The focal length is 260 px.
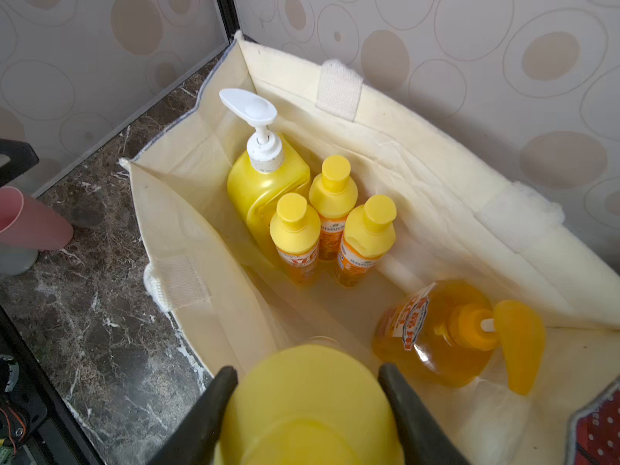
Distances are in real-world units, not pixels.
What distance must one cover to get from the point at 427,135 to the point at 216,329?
215 mm

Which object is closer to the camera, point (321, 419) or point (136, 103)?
point (321, 419)

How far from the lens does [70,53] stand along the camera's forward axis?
48.1cm

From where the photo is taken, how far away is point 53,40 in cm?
45.6

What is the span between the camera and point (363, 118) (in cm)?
21.5

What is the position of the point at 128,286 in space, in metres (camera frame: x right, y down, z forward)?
(-0.317, 0.088, 0.450)

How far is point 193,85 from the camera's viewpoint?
612mm

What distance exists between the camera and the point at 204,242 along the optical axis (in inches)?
9.28

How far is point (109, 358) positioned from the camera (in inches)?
16.19

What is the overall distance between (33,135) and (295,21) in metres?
0.57

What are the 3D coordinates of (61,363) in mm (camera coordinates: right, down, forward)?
(-396, 194, 409)

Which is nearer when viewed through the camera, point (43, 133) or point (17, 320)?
point (17, 320)

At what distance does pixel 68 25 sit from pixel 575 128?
84.5 cm

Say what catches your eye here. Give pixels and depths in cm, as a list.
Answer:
- big yellow white-pump bottle [266, 189]: 26.9 cm
- amber orange-pump bottle [436, 334]: 23.8 cm

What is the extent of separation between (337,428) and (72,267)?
23.31 inches

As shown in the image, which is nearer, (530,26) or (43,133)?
(530,26)

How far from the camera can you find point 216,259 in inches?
9.41

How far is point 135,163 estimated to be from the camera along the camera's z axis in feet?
0.66
